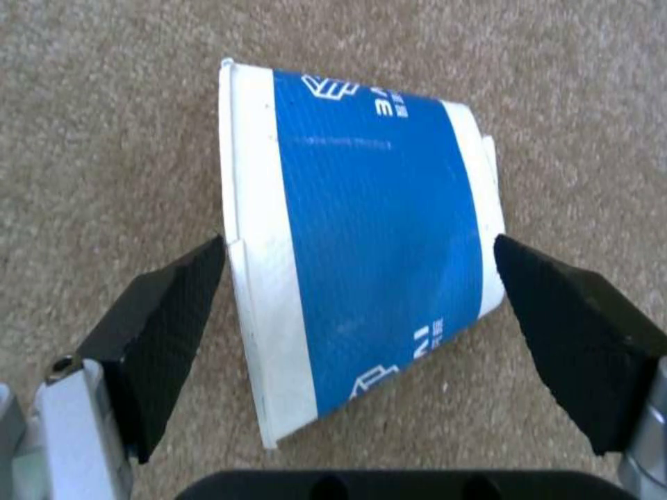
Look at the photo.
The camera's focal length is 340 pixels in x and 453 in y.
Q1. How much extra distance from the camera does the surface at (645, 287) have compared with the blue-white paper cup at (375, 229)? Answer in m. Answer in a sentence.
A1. Behind the blue-white paper cup at (375, 229), at a greater camera distance, sits the surface at (645, 287), by 0.053 m.

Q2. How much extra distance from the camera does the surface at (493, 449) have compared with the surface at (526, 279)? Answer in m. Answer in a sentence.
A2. Behind the surface at (526, 279), at a greater camera distance, sits the surface at (493, 449), by 0.041 m.

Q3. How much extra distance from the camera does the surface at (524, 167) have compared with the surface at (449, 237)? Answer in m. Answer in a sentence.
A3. Behind the surface at (449, 237), at a greater camera distance, sits the surface at (524, 167), by 0.036 m.

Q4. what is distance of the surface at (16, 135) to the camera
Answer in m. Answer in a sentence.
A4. The camera is separated from the surface at (16, 135) by 0.123 m.

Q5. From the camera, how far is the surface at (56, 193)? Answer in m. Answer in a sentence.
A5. In camera coordinates, the surface at (56, 193) has a depth of 0.124 m.

